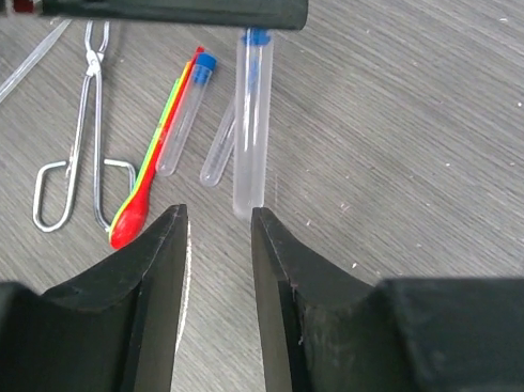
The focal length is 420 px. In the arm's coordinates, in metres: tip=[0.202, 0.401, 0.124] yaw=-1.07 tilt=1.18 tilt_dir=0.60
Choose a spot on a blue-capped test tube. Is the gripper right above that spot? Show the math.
Blue-capped test tube: at (193, 94)
Going straight down, the gripper lands at: (262, 246)
Offset right in the image ≈ -0.042 m
Offset up in the image ≈ 0.100 m
Image right, in the arm's axes = (cos(yaw), sin(yaw)) = (cos(-1.07), sin(-1.07)) = (0.480, -0.877)
Image up, in the arm's axes = (-sin(yaw), cos(yaw)) = (0.877, 0.480)
Move = offset right * image right + offset up * image up = -0.042 * (0.480, -0.877) + 0.100 * (0.877, 0.480) = (0.068, 0.085) m
Goal = tip + move = (0.202, 0.401) + (0.068, 0.085) = (0.270, 0.486) m
Length of the move = sqrt(0.068^2 + 0.085^2) = 0.109 m
Lined up (within 0.02 m)? 0.109 >= 0.02, so no
